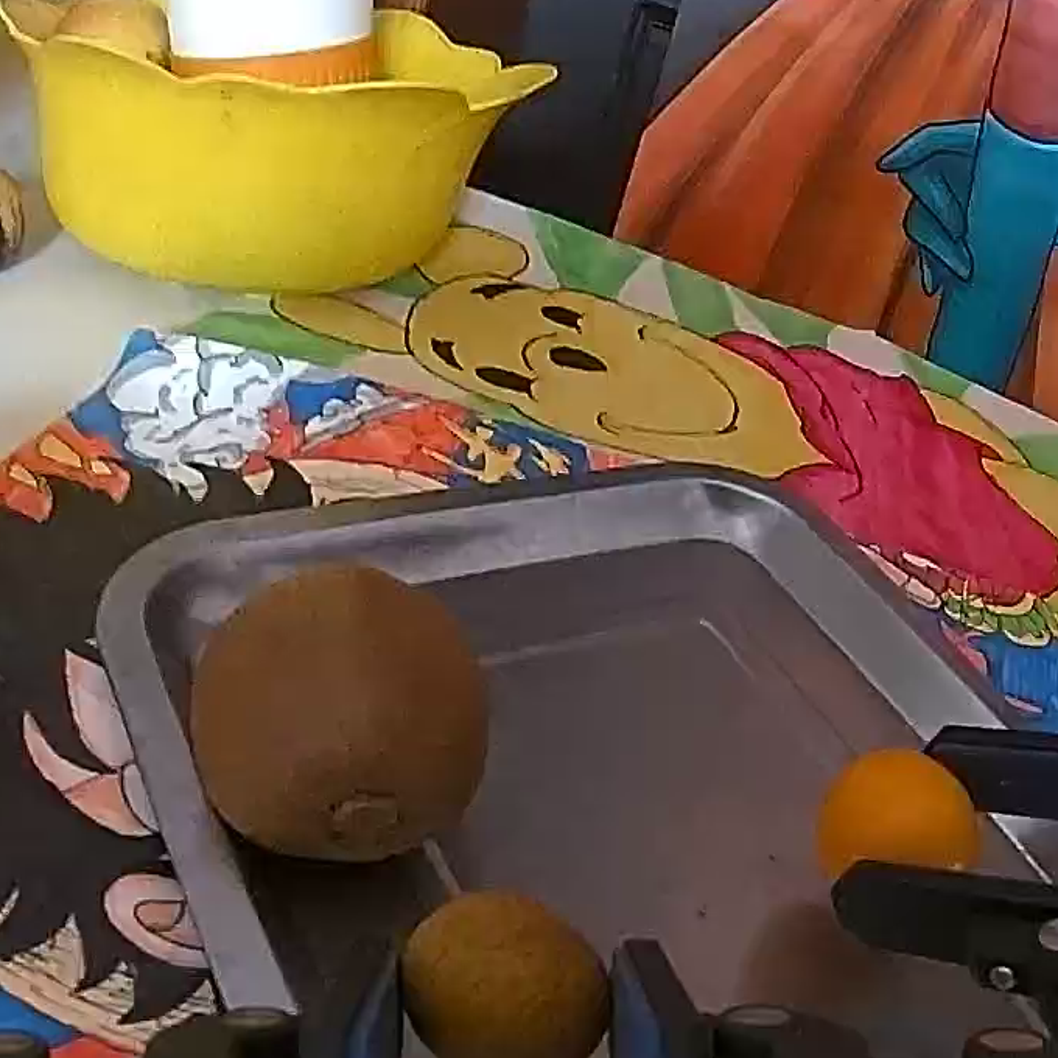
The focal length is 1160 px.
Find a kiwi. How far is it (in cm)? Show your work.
Location: (343, 686)
Edge pixels: (190, 712), (487, 712)
Apparent size = 487 − 190 = 297 px
Physical size ≈ 5.5 cm
Depth = focal length × physical size / apparent size = 1160 × 5.5 / 297 = 21.5 cm
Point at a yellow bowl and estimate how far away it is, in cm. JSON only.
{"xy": [223, 181], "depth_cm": 35.9}
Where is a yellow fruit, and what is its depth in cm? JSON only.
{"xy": [896, 806], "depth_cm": 20.8}
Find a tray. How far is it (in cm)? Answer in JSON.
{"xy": [690, 652], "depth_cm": 29.2}
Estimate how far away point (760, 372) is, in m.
0.48
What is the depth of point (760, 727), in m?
0.28
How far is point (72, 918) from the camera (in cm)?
19.6
